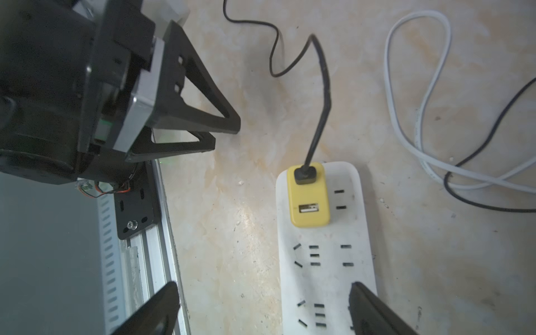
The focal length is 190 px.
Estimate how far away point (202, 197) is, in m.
0.239
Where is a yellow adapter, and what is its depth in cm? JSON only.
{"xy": [308, 200], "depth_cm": 12.3}
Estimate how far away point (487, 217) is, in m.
0.145
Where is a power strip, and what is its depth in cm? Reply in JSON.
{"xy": [322, 260], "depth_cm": 15.6}
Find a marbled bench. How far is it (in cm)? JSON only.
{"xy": [232, 232], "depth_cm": 21.6}
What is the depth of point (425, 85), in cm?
17.7
